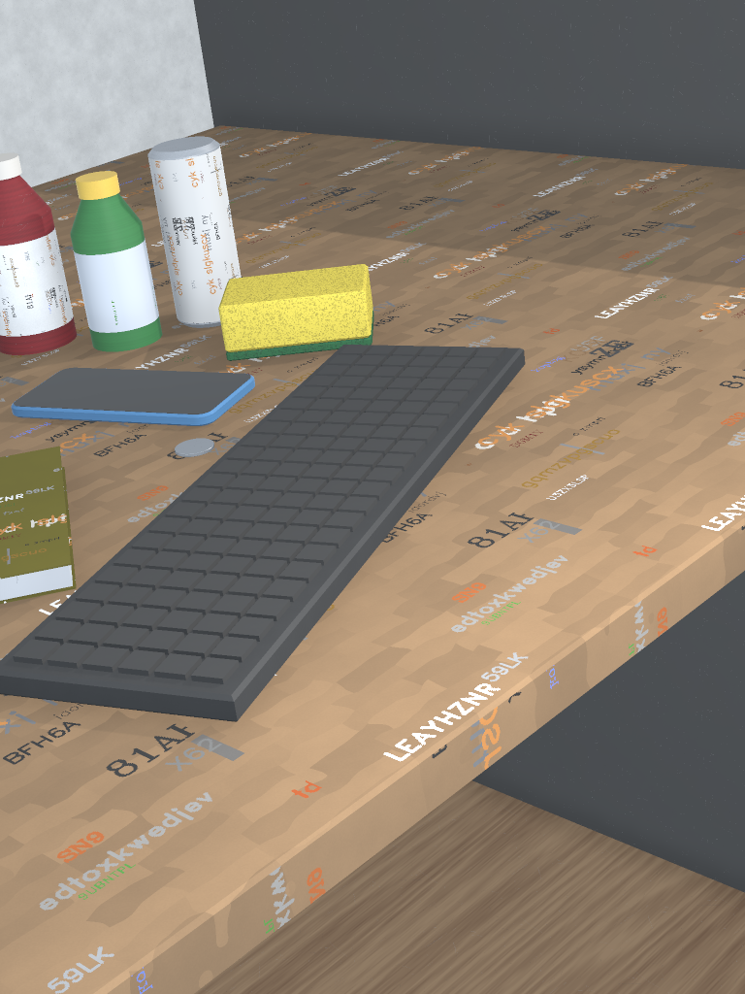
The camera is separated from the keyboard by 85.9 centimeters.
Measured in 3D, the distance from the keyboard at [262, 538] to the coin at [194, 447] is 18.0 centimeters.
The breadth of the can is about 5.1 centimeters.
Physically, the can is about 14.0 centimeters in length.
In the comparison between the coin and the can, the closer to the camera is the coin.
